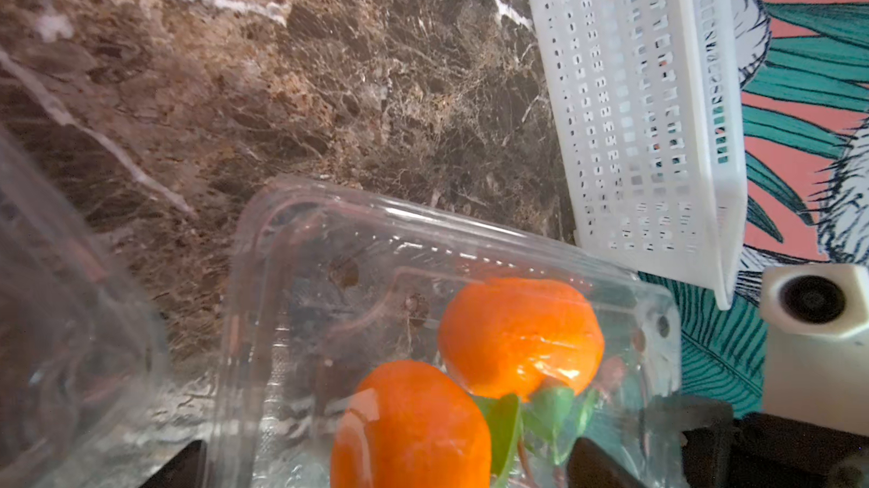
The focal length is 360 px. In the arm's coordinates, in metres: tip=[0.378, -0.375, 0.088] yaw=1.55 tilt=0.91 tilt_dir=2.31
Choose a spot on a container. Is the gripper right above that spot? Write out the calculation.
Container: pixel (25, 351)
Spot straight below the gripper: (272, 403)
Error right in the image: about -0.072 m
Error up in the image: about 0.026 m
Image right, in the arm's axes = (cos(yaw), sin(yaw)) = (cos(1.55), sin(1.55)) = (0.021, 1.000)
Image up, in the arm's axes = (-sin(yaw), cos(yaw)) = (-1.000, 0.021)
Move = error right * image right + error up * image up = -0.072 * (0.021, 1.000) + 0.026 * (-1.000, 0.021) = (-0.028, -0.071) m
New position = tip + move = (0.378, -0.375) + (-0.028, -0.071) = (0.350, -0.446) m
Distance to move = sqrt((-0.028)^2 + (-0.071)^2) = 0.076 m
Lined up (within 0.02 m)? 0.076 >= 0.02, so no
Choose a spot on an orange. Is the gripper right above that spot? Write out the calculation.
Orange: pixel (416, 443)
Spot straight below the gripper: (272, 403)
Error right in the image: about 0.018 m
Error up in the image: about -0.002 m
Image right, in the arm's axes = (cos(yaw), sin(yaw)) = (cos(1.55), sin(1.55)) = (0.021, 1.000)
Image up, in the arm's axes = (-sin(yaw), cos(yaw)) = (-1.000, 0.021)
Move = error right * image right + error up * image up = 0.018 * (0.021, 1.000) + (-0.002) * (-1.000, 0.021) = (0.002, 0.018) m
New position = tip + move = (0.378, -0.375) + (0.002, 0.018) = (0.380, -0.357) m
Distance to move = sqrt(0.002^2 + 0.018^2) = 0.018 m
Lined up (within 0.02 m)? 0.018 < 0.02, so yes
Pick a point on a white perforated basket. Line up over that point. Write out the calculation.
White perforated basket: pixel (628, 1)
Spot straight below the gripper: (272, 403)
Error right in the image: about 0.198 m
Error up in the image: about 0.220 m
Image right, in the arm's axes = (cos(yaw), sin(yaw)) = (cos(1.55), sin(1.55)) = (0.021, 1.000)
Image up, in the arm's axes = (-sin(yaw), cos(yaw)) = (-1.000, 0.021)
Move = error right * image right + error up * image up = 0.198 * (0.021, 1.000) + 0.220 * (-1.000, 0.021) = (-0.216, 0.203) m
New position = tip + move = (0.378, -0.375) + (-0.216, 0.203) = (0.162, -0.172) m
Distance to move = sqrt((-0.216)^2 + 0.203^2) = 0.296 m
Lined up already (within 0.02 m)? 0.296 >= 0.02, so no
